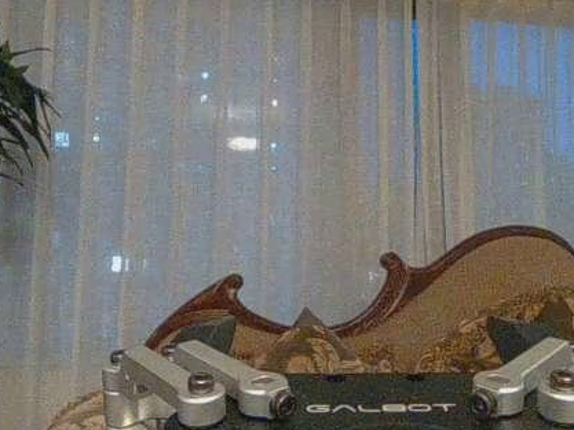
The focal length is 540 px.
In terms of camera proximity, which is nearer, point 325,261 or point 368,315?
point 368,315

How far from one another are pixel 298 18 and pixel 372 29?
37.2 cm

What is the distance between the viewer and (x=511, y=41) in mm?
2755

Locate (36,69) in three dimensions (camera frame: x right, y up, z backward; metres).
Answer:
(-1.102, 0.647, -2.475)

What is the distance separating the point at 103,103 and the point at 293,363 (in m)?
1.57

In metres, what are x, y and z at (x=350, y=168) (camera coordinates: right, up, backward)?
(0.309, 0.226, -2.605)

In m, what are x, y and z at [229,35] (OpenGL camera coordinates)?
(-0.269, 0.852, -2.570)

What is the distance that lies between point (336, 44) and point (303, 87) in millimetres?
272

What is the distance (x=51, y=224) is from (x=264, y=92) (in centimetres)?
111.8

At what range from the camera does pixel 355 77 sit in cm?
261.7

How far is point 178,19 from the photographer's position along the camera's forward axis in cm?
255.0

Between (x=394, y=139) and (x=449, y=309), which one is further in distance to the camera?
(x=394, y=139)

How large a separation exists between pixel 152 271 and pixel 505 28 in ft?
7.13

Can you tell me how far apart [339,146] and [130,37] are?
3.559 feet

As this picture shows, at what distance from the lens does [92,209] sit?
2.49 meters

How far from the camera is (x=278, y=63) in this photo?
258.7 cm

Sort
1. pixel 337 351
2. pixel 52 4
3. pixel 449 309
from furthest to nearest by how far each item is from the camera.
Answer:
pixel 52 4 → pixel 449 309 → pixel 337 351

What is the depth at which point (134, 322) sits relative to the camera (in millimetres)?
2488

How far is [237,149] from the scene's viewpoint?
2.57m

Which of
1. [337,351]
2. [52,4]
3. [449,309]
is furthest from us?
[52,4]

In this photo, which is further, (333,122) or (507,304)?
(333,122)

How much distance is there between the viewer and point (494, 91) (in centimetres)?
272.5

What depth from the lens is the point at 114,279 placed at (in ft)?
8.16
